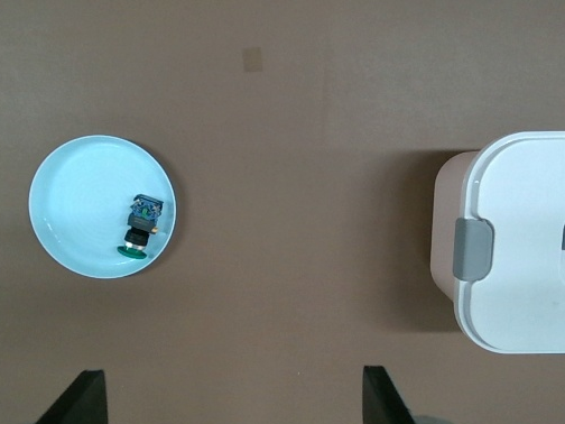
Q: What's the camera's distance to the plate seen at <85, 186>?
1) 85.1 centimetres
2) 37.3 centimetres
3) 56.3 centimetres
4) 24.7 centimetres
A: 3
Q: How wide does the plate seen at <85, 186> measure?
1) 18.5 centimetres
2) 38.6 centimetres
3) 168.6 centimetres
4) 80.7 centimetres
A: 1
